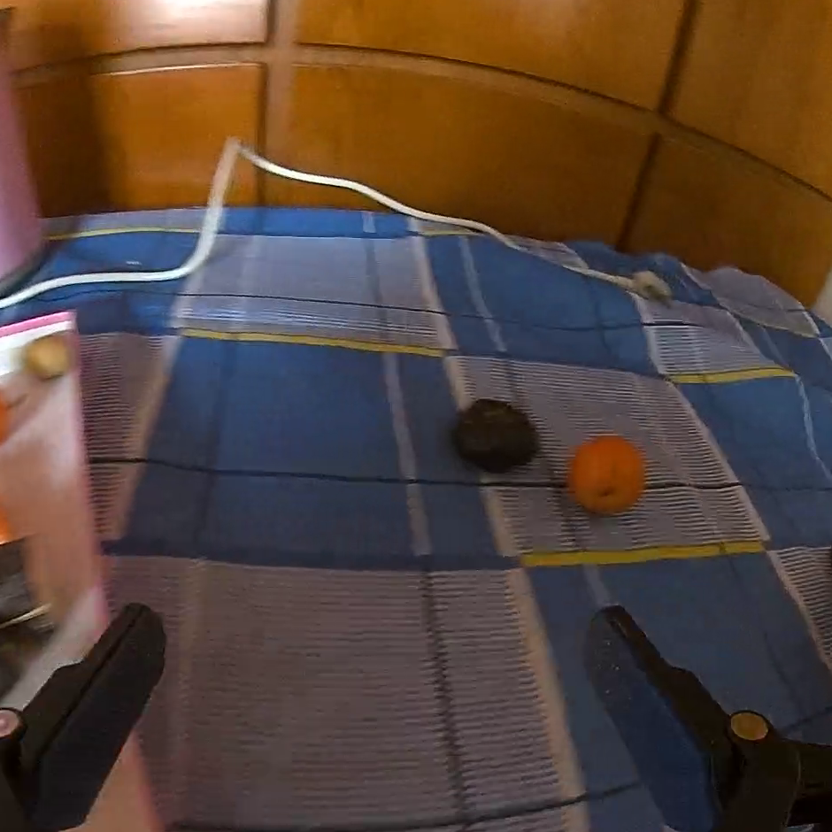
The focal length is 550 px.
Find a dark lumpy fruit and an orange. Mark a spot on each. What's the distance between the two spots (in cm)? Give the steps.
Dark lumpy fruit: pixel (492, 433), depth ≈ 26.4 cm
Orange: pixel (605, 469), depth ≈ 24.3 cm
Difference across the image ≈ 5.5 cm
Depth difference = 26.4 - 24.3 = 2.1 cm
Total distance = sqrt(difference across the image^2 + depth difference^2) = sqrt(5.5^2 + 2.1^2) = 5.9 cm
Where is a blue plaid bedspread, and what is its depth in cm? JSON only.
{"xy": [399, 789], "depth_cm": 15.5}
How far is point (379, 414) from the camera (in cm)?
29.2
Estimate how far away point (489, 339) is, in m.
0.360
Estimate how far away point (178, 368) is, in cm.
29.3
